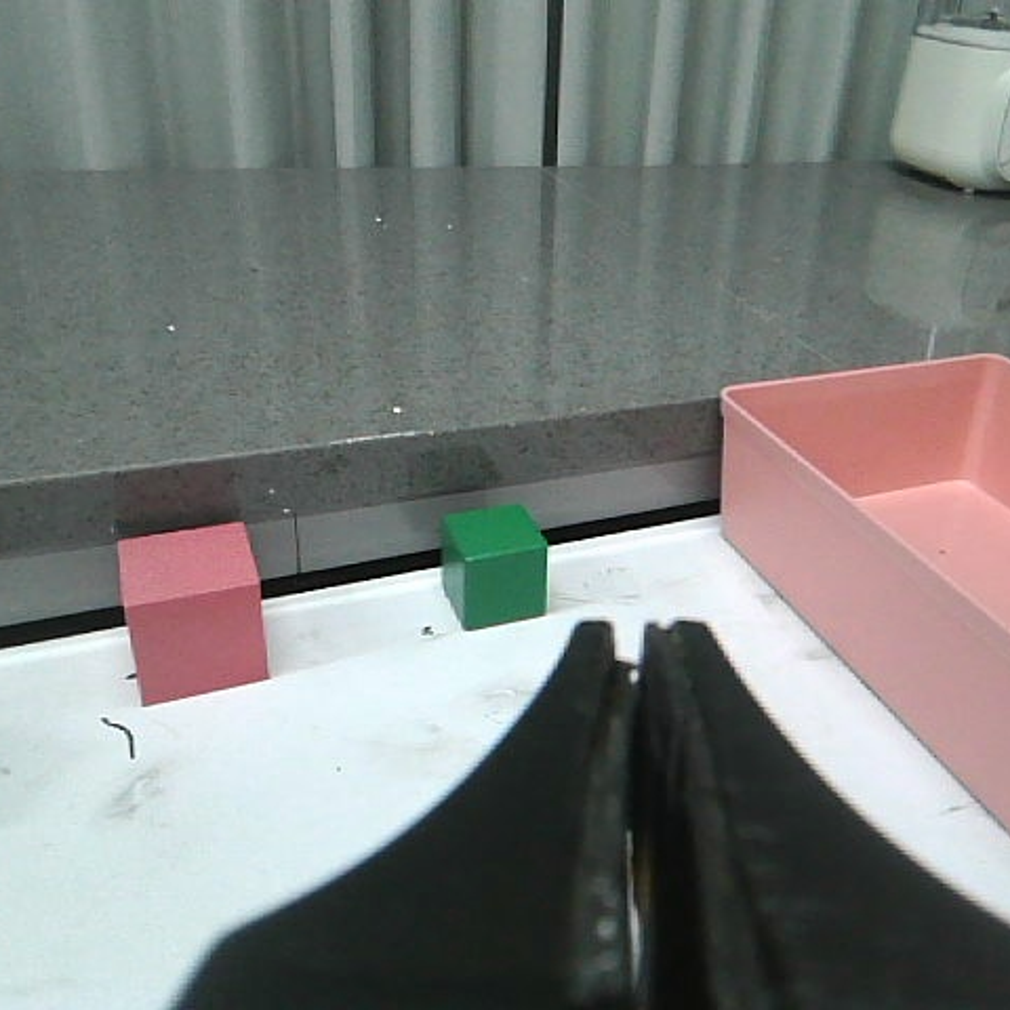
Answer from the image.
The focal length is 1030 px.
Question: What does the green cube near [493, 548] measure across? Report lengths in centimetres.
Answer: 6.1 centimetres.

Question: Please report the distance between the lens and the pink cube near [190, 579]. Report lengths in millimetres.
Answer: 500 millimetres.

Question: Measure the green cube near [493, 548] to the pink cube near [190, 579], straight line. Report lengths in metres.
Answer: 0.151 metres.

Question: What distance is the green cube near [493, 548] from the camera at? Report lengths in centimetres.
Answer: 56.7 centimetres.

